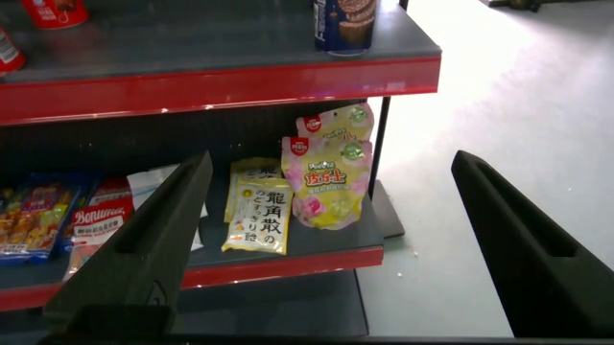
[request] Depth reading at the red can at pixel [54, 13]?
[reply] About 0.41 m
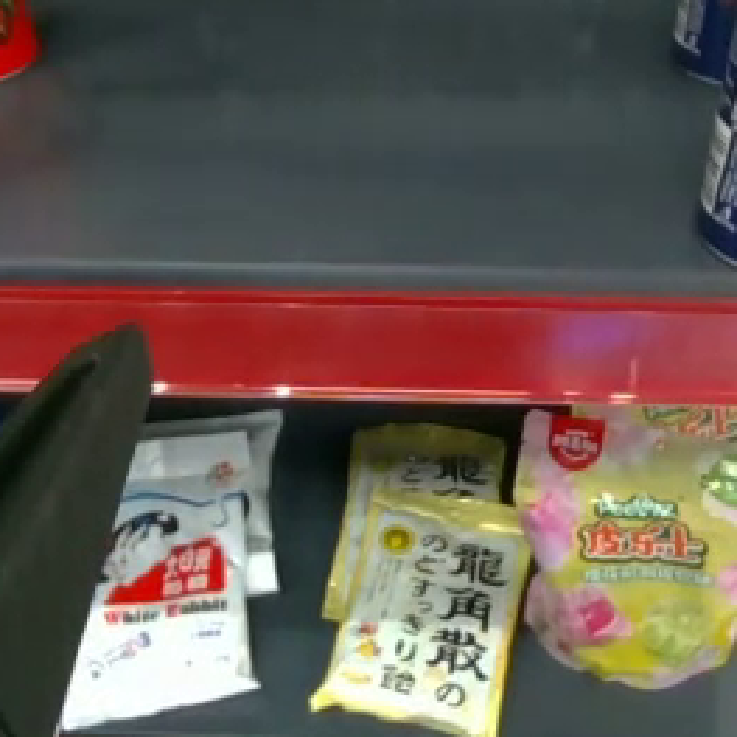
[request] Depth reading at the yellow packet at pixel [418, 662]?
[reply] About 0.67 m
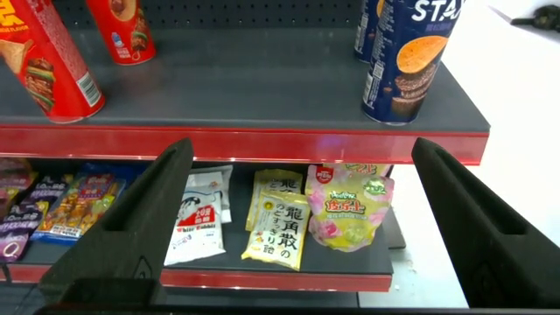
[request] Depth reading at the yellow packet at pixel [275, 246]?
[reply] About 0.67 m
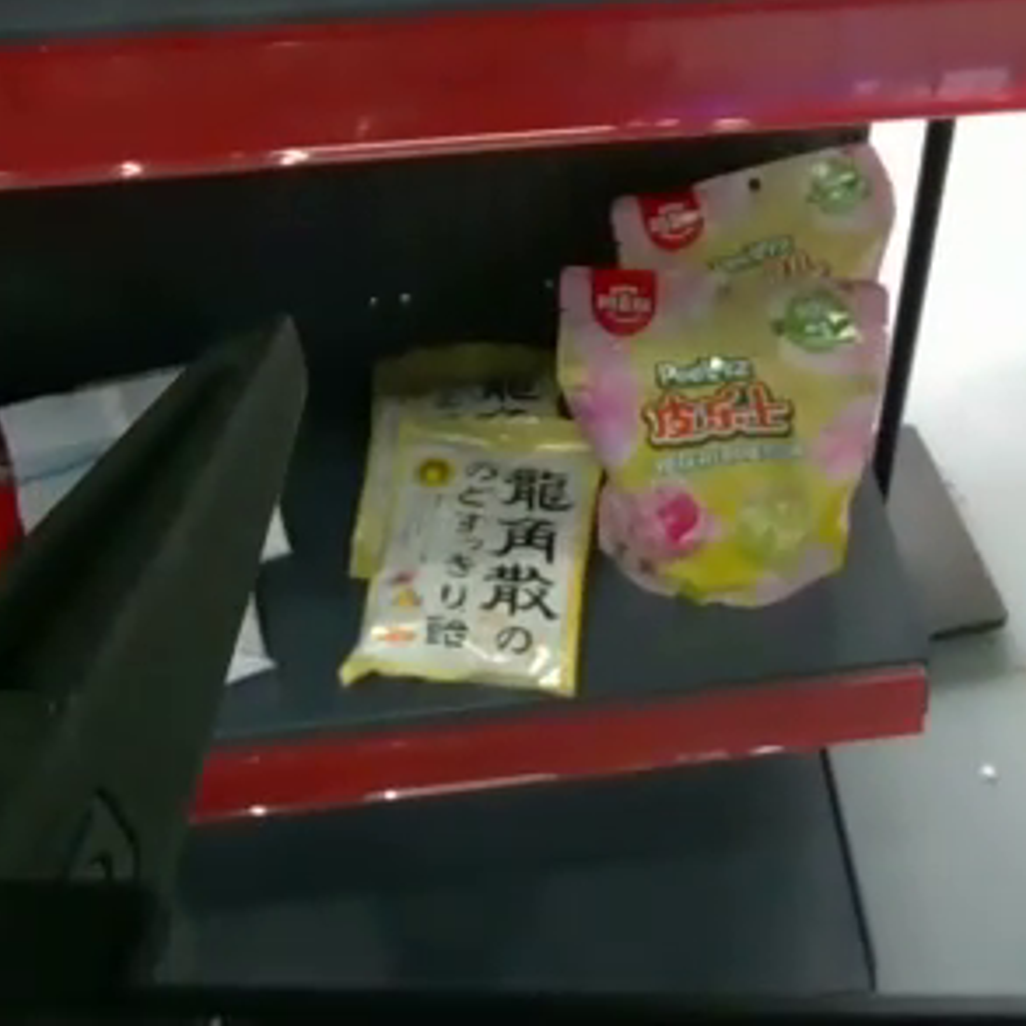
[request] Depth reading at the yellow packet at pixel [477, 586]?
[reply] About 0.69 m
